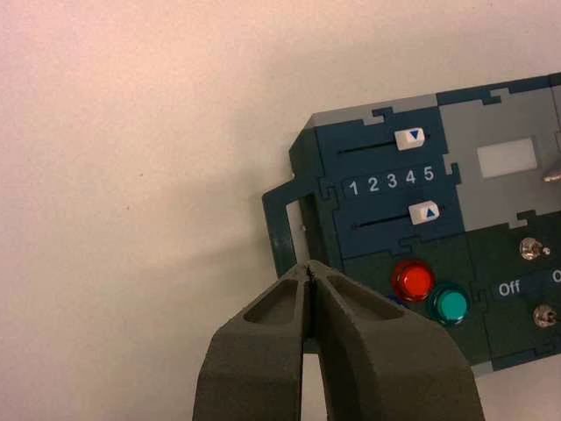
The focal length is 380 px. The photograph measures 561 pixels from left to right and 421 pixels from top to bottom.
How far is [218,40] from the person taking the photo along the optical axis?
36.1 cm

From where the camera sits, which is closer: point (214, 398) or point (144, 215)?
point (214, 398)

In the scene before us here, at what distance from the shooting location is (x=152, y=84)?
13.89 inches

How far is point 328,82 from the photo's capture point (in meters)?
0.372

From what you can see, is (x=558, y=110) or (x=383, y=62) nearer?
(x=558, y=110)

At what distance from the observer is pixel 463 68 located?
0.388 metres

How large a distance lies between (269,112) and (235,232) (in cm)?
11.9

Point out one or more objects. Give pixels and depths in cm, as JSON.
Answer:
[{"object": "bottom slider", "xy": [424, 213], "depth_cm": 27.4}]

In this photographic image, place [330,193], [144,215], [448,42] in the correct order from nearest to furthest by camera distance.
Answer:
[330,193]
[144,215]
[448,42]

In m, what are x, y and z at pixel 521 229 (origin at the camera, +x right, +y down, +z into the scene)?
(0.189, 0.015, 0.295)

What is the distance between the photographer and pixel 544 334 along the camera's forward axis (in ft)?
0.958

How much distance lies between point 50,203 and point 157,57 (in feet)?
0.543

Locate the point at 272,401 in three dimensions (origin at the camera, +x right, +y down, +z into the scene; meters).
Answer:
(-0.001, 0.035, 0.069)

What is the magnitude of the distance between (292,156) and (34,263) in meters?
0.249

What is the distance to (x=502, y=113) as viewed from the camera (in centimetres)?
29.8

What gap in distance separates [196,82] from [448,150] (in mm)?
230

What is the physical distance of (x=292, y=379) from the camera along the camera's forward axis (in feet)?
0.228

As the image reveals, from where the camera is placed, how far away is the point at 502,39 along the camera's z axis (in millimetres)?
394
